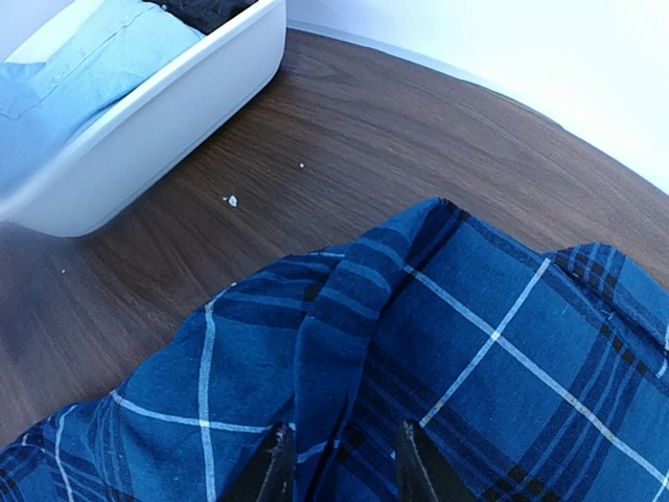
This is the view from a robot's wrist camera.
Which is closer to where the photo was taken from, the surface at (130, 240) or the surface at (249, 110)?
surface at (130, 240)

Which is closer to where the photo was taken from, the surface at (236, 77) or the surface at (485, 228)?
surface at (485, 228)

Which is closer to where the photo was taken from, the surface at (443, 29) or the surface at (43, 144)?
surface at (43, 144)

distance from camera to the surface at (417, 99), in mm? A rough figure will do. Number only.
231

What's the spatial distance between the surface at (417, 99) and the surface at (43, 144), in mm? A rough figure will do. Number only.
273

